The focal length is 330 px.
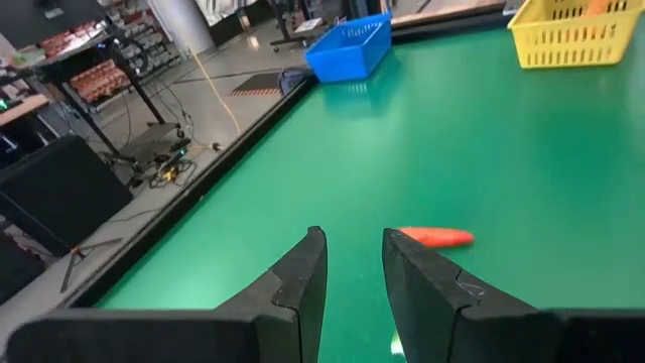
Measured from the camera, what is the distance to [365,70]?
20.13 inches

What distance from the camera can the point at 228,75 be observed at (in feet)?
13.573

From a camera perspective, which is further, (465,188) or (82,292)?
(82,292)

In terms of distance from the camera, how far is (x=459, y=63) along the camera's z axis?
460 mm

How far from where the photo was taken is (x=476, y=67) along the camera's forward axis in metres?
0.432

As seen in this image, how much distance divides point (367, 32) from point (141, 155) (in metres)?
2.860

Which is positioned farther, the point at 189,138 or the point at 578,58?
the point at 189,138

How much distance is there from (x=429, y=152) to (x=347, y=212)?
0.106 meters

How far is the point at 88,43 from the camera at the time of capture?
8.040 feet

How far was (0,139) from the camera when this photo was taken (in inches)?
80.80

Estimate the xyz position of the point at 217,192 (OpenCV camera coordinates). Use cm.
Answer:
(-13.5, 0.9, 40.8)

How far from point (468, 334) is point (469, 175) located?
0.256 m

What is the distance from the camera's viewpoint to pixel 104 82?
121.13 inches

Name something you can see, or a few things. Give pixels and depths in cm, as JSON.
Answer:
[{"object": "orange carrot", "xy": [434, 238], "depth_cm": 23.9}]

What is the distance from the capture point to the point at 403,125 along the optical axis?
0.384 meters

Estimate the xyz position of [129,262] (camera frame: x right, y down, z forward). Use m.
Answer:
(-0.210, 0.084, 0.347)

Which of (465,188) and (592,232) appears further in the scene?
(465,188)

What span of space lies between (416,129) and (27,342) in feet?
1.209
